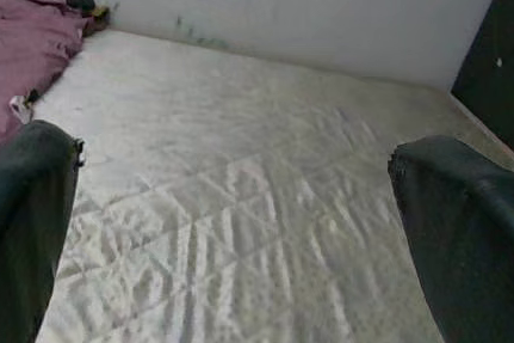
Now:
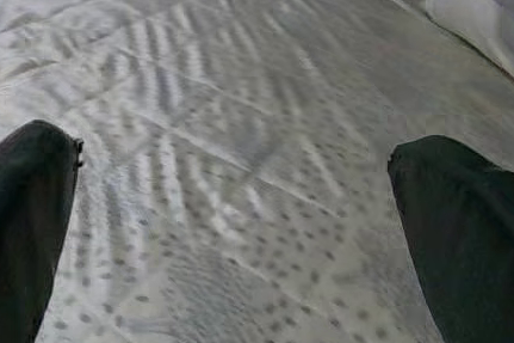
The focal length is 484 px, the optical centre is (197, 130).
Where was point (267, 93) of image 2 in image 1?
out of view
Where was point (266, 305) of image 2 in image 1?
out of view
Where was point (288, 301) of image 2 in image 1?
out of view
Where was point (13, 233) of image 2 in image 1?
on the gripper
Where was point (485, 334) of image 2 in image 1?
on the gripper
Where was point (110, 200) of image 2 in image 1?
out of view
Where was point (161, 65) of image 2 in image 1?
[194, 289]
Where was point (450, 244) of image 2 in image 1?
on the gripper
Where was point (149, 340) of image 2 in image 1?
out of view
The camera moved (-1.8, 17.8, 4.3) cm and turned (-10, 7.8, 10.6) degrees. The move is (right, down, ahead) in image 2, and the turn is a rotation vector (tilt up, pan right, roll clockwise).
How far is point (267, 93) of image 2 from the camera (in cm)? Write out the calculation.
In image 1: out of view, so can't triangulate
Depth by eye ≈ 56.4 cm
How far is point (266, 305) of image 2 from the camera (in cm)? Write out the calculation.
In image 1: out of view, so can't triangulate
Depth by eye ≈ 34.4 cm
